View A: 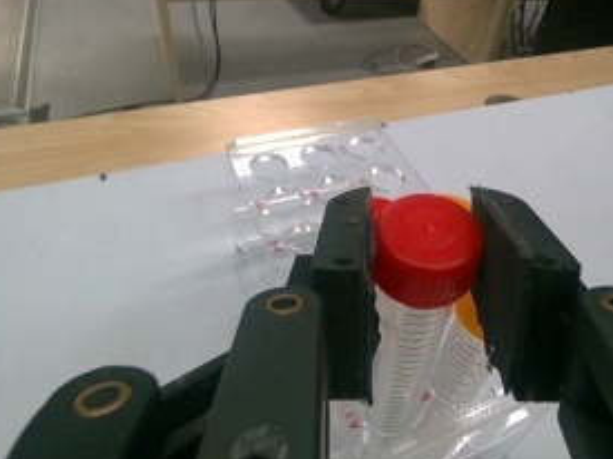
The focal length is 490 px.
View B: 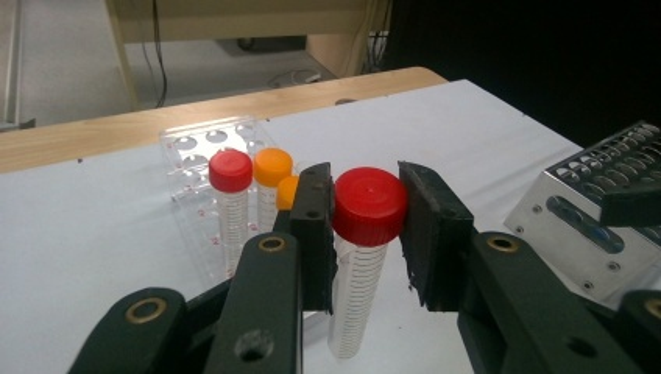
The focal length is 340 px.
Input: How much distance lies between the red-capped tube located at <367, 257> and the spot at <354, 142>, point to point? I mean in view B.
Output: 0.320 m
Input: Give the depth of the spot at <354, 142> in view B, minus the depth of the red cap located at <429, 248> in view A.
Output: 0.320 m
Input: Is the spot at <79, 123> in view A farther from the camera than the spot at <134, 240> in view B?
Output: yep
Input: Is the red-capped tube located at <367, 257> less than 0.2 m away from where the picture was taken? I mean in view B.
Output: yep
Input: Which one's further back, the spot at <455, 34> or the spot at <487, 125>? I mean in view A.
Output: the spot at <455, 34>
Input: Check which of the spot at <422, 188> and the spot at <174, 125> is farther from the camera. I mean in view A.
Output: the spot at <174, 125>
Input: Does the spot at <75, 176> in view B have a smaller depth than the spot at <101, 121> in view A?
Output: yep
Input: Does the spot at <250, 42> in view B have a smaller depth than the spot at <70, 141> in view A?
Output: nope
